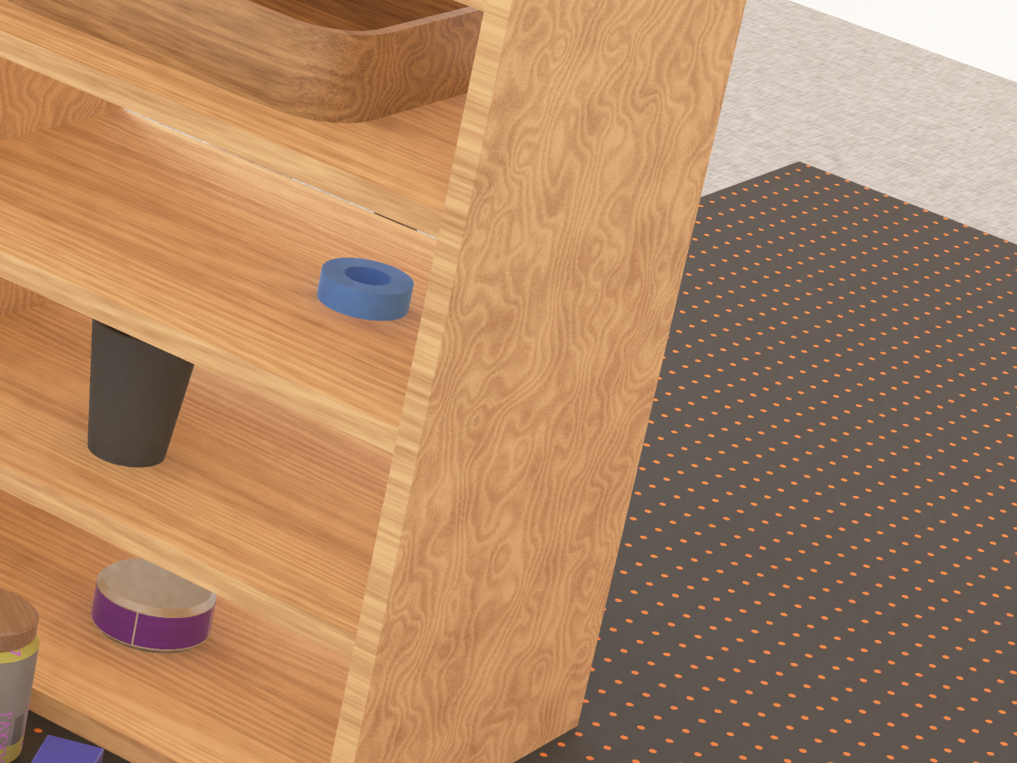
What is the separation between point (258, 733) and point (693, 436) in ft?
2.587

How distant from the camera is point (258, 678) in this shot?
8.223 ft

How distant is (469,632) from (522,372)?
7.46 inches

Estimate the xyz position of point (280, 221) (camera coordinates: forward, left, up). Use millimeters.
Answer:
(2516, 160, 112)

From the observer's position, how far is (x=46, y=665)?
8.079 feet

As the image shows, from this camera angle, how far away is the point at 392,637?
89.62 inches

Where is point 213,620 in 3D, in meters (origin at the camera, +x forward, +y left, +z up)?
(2.576, 0.211, -0.171)

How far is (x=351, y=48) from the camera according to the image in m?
2.262

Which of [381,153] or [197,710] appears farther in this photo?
[197,710]

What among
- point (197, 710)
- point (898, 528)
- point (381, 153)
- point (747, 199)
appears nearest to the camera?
point (381, 153)

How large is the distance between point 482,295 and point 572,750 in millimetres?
457

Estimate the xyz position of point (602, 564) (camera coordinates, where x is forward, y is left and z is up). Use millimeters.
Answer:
(2508, -65, -127)

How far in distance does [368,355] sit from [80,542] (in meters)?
0.421

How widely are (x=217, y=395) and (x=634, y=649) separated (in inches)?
14.97

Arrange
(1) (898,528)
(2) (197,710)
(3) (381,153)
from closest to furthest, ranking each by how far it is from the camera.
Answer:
1. (3) (381,153)
2. (2) (197,710)
3. (1) (898,528)

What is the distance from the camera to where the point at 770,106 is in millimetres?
6493

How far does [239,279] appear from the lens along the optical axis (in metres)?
2.399

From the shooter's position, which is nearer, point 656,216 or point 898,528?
point 656,216

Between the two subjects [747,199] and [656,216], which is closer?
[656,216]

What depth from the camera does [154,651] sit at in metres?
2.508

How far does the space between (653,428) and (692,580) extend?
0.984 ft

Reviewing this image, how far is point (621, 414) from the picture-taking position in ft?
8.020

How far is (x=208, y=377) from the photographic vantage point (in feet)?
8.557
